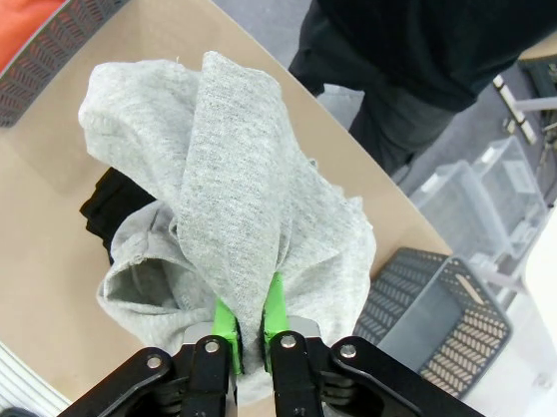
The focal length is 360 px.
> is the spot at pixel x=293, y=254 closer than 10 cm to the camera
No.
> From the camera, how far is the spot at pixel x=95, y=261? Measure in centimetres. A rough figure will do.
45 cm.
> What's the distance from my viewpoint to the spot at pixel x=300, y=106? Measure in centimetres. A rough figure will do.
49 cm.
> I'd like the distance from the camera to the spot at pixel x=386, y=300. Measure in centimetres. A rough figure will do.
47 cm.
> Next: the spot at pixel x=485, y=92 or the spot at pixel x=350, y=378, which is closer to the camera?
The spot at pixel x=350, y=378.
> What's the depth of the spot at pixel x=23, y=227 in this frame? Measure in centimetres. A rough figure will do.
42 cm.
